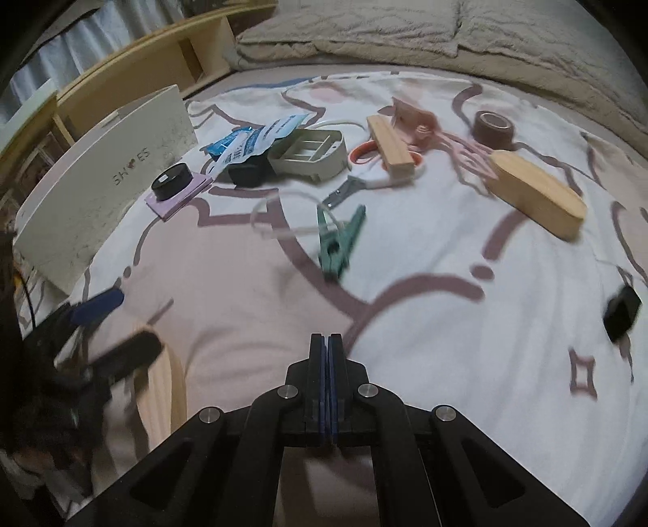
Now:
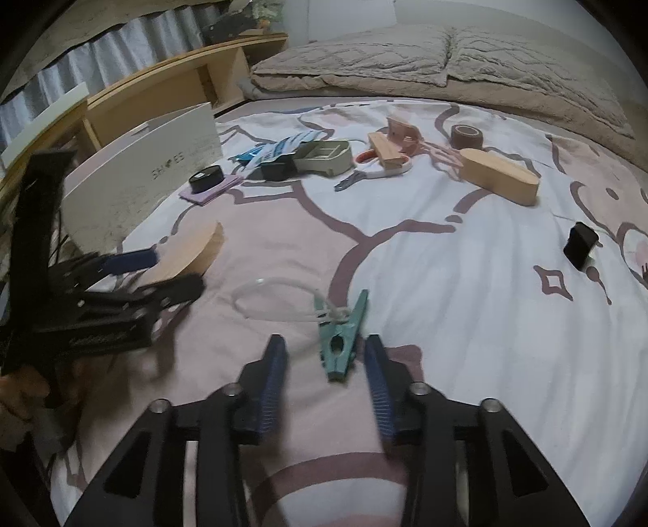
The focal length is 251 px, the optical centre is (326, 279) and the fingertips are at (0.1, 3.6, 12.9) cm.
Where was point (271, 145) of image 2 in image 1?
[244, 135]
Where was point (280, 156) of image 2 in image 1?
[251, 156]
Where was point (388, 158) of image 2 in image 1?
[395, 162]
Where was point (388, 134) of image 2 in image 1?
[394, 118]
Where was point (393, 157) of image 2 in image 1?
[401, 160]
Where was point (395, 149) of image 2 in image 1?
[403, 142]
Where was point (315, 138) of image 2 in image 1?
[299, 125]
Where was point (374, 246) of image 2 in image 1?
[372, 317]
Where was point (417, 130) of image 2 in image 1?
[433, 118]
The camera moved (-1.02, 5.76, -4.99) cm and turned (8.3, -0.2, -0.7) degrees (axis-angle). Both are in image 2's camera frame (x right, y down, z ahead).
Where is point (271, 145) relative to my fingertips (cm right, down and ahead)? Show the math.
Match in image 1: (244, 135)
Lens distortion: noticeable, but triangulation still works here
Corrected for the turn = (244, 135) rotated by (-8.3, 0.2, 0.7) degrees = (252, 179)
Disparity in y = 179 - 145 = 34 px
Pixels from centre = 179 - 279 = -100 px
Depth = (focal length * move down - pixels from centre * move ahead) / disparity = (251 * 5.76 - (-100) * (-4.99)) / 34 = (1445.76 - 499) / 34 = 946.76 / 34 = 27.8 cm
Right of the camera ~ -6.9 cm
Down from the camera ~ -16.8 cm
Offset = (right, down, depth) - fingertips = (-6.9, -16.8, 27.8) - (0.1, 3.6, 12.9) = (-7.0, -20.4, 14.9) cm
If I closed now, would that point be between the fingertips? no
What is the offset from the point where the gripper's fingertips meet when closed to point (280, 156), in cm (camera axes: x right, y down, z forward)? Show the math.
Match in image 1: (251, 156)
Lens distortion: noticeable, but triangulation still works here
Corrected for the turn = (251, 156) rotated by (-8.3, 0.2, 0.7) degrees = (257, 198)
Disparity in y = 198 - 156 = 42 px
Pixels from centre = 198 - 279 = -81 px
Depth = (focal length * move down - pixels from centre * move ahead) / disparity = (251 * 5.76 - (-81) * (-4.99)) / 42 = (1445.76 - 404.19) / 42 = 1041.57 / 42 = 24.8 cm
Right of the camera ~ -5.0 cm
Down from the camera ~ -13.5 cm
Offset = (right, down, depth) - fingertips = (-5.0, -13.5, 24.8) - (0.1, 3.6, 12.9) = (-5.1, -17.1, 11.9) cm
If I closed now, would that point be between the fingertips? no
